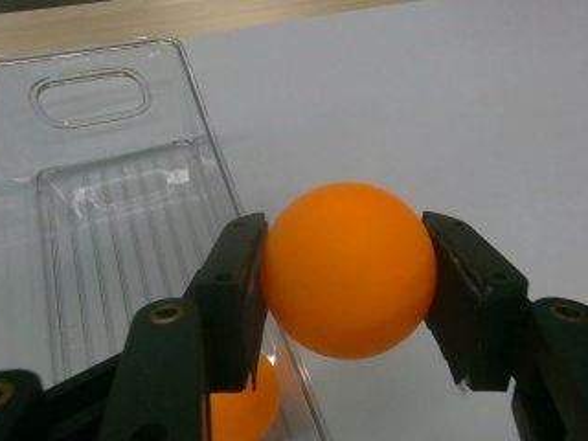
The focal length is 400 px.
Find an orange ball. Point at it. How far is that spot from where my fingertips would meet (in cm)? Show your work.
Where the fingertips would meet: at (339, 247), depth: about 11.4 cm
Orange ball: at (350, 271), depth: about 7.1 cm
Forward = object depth - fingertip depth = 7.1 - 11.4 = -4.3 cm
Right of the fingertips: about -0.2 cm
Down from the fingertips: about 0.2 cm
Distance = sqrt(forward^2 + right^2 + down^2) = sqrt((-4.3)^2 + (-0.2)^2 + 0.2^2) = 4.3 cm
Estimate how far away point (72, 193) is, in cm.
23.2
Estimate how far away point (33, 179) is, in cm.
23.4
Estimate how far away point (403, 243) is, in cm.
7.4
